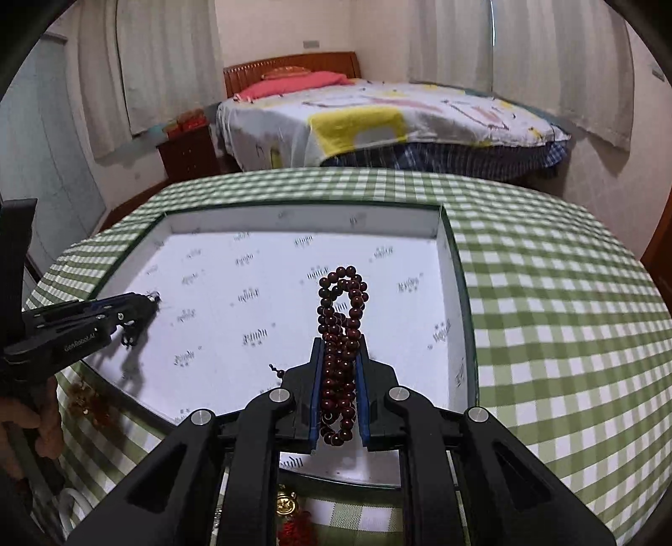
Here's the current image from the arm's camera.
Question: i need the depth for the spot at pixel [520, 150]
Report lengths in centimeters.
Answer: 70.7 cm

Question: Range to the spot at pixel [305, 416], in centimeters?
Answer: 7.0 cm

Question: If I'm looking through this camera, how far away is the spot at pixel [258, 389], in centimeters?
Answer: 14.3 cm

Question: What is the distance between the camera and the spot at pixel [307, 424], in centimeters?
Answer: 6.6 cm

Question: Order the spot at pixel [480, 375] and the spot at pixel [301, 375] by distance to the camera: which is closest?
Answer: the spot at pixel [301, 375]

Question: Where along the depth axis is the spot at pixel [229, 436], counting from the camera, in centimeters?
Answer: 6.1 cm

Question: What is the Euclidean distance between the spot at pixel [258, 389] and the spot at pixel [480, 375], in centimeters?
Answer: 13.8 cm

